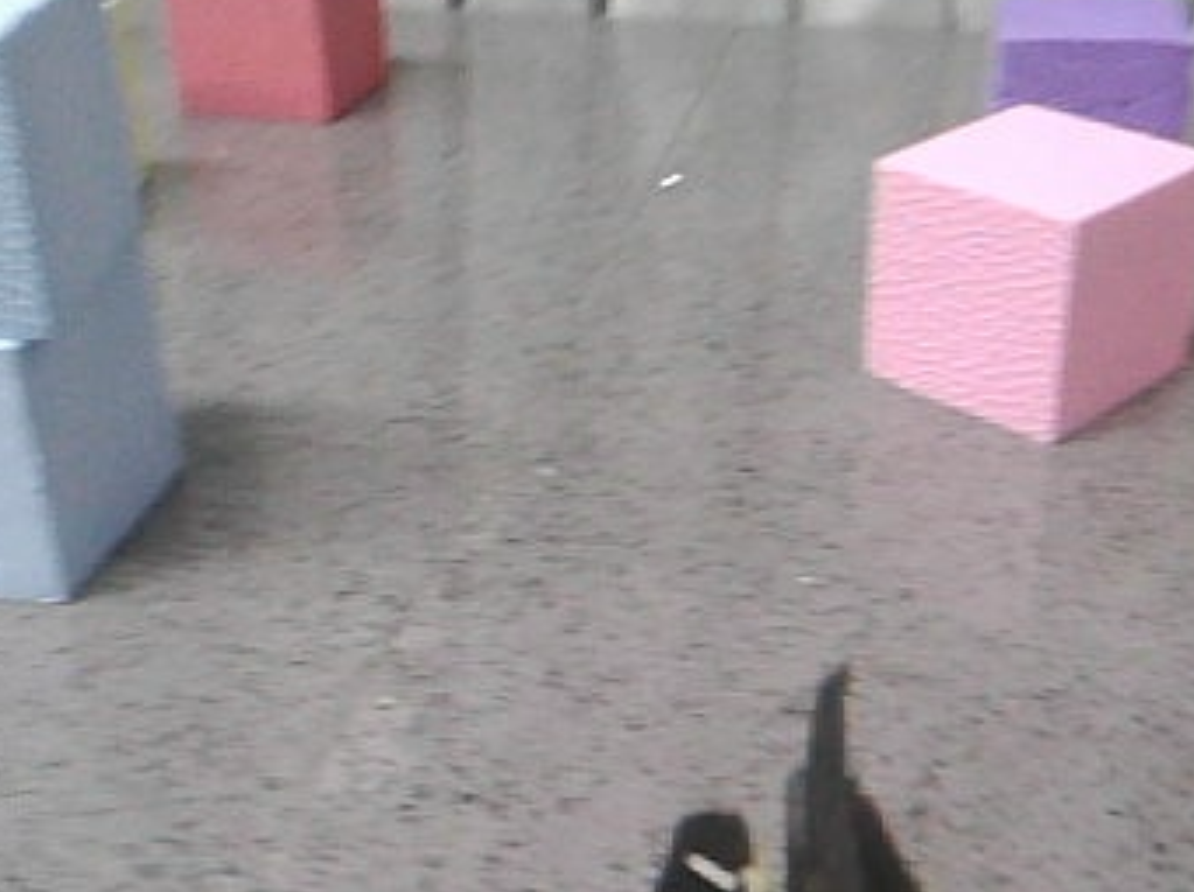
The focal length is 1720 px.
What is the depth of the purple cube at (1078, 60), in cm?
51.8
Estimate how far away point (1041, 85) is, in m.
0.530
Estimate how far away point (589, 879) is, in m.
0.289
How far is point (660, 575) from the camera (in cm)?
37.1
